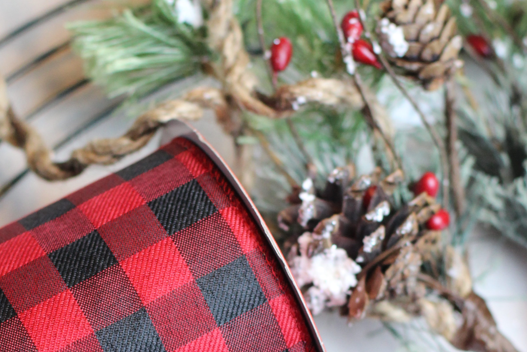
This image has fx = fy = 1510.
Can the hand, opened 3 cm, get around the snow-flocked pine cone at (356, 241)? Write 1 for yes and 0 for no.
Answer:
0
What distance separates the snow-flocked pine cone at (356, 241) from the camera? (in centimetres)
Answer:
Looks like 40 cm.
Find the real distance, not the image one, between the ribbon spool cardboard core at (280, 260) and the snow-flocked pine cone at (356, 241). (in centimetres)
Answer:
Approximately 3 cm.
